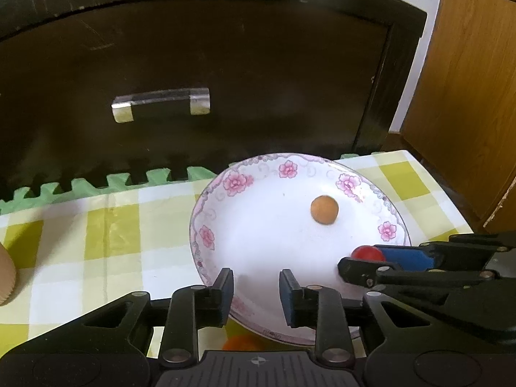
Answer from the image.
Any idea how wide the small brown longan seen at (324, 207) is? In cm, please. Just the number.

2.6

